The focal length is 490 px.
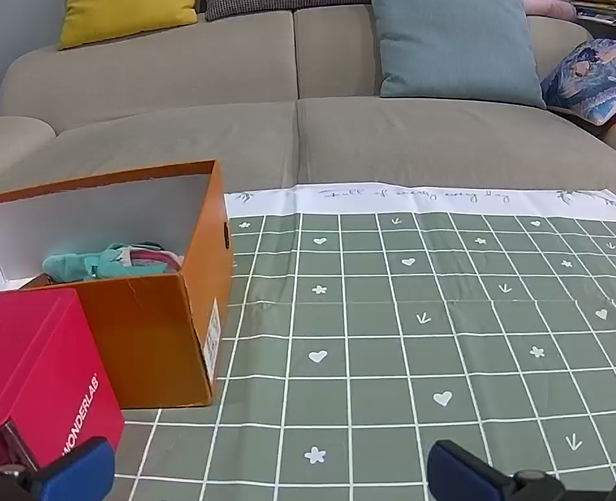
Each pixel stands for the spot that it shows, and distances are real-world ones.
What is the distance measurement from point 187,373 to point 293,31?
45.44 inches

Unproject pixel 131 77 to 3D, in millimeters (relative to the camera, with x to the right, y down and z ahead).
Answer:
(-478, -499, 1248)

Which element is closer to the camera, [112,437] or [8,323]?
[8,323]

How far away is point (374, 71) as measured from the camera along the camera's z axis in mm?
1223

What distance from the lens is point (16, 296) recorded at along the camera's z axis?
0.860 feet

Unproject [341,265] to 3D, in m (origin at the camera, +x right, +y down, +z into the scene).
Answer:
(0.034, 0.015, 0.492)

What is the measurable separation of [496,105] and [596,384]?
89.4cm

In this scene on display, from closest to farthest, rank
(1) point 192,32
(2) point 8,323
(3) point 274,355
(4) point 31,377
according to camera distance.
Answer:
(4) point 31,377
(2) point 8,323
(3) point 274,355
(1) point 192,32

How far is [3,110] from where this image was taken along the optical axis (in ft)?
4.149

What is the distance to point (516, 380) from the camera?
1.111 feet

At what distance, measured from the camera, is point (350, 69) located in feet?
4.053

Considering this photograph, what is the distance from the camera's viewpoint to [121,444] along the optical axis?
299 mm

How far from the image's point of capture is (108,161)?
85.6 centimetres

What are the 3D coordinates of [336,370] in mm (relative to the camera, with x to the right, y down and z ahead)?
(22, 89, 358)

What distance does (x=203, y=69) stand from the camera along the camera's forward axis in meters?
1.243

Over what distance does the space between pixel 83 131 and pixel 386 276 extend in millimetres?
1007

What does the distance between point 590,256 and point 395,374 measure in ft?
1.024

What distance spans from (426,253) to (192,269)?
0.284 meters

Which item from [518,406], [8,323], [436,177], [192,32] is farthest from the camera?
[192,32]

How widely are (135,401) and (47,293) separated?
110mm

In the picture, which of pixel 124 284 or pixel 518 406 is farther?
pixel 518 406

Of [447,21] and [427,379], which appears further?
[447,21]

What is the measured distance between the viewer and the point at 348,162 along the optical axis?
0.771 metres
